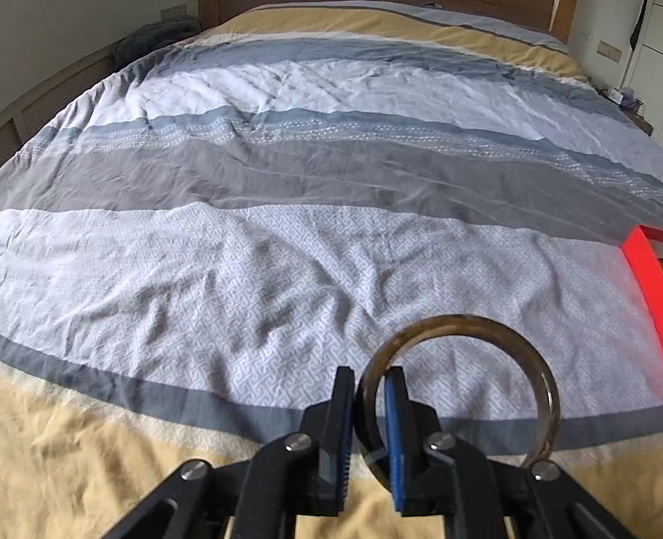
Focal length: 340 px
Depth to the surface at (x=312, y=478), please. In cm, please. 6.6
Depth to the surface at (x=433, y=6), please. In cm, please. 113.9
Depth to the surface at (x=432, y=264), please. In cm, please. 26.1
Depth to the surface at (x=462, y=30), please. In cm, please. 98.1
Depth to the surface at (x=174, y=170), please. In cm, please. 37.1
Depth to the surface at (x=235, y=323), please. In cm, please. 22.5
